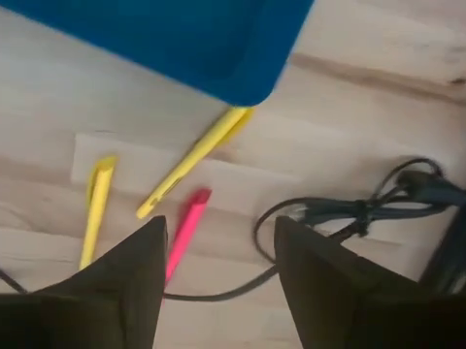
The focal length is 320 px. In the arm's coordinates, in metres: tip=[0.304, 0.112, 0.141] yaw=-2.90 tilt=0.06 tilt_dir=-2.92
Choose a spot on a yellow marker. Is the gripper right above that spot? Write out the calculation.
Yellow marker: at (196, 159)
Where the gripper would land: (194, 133)
Gap right in the image ≈ 0.001 m
Gap up in the image ≈ -0.019 m
Image right, in the arm's axes = (cos(yaw), sin(yaw)) = (cos(-2.90), sin(-2.90)) = (-0.971, -0.239)
Image up, in the arm's axes = (-sin(yaw), cos(yaw)) = (0.239, -0.971)
Move = gap right × image right + gap up × image up = 0.001 × (-0.971, -0.239) + (-0.019) × (0.239, -0.971) = (-0.006, 0.018) m
Goal = tip + move = (0.304, 0.112) + (-0.006, 0.018) = (0.298, 0.130) m
Length of the move = √((-0.006)² + 0.018²) = 0.019 m
Lined up (within 0.02 m)? 0.019 < 0.02, so yes
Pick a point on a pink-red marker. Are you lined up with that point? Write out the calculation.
Pink-red marker: at (181, 231)
Where the gripper would land: (194, 133)
Gap right in the image ≈ -0.013 m
Gap up in the image ≈ -0.082 m
Image right, in the arm's axes = (cos(yaw), sin(yaw)) = (cos(-2.90), sin(-2.90)) = (-0.971, -0.239)
Image up, in the arm's axes = (-sin(yaw), cos(yaw)) = (0.239, -0.971)
Move = gap right × image right + gap up × image up = -0.013 × (-0.971, -0.239) + (-0.082) × (0.239, -0.971) = (-0.007, 0.083) m
Goal = tip + move = (0.304, 0.112) + (-0.007, 0.083) = (0.297, 0.195) m
Length of the move = √((-0.007)² + 0.083²) = 0.083 m
Lined up (within 0.02 m)? 0.083 ≥ 0.02, so no
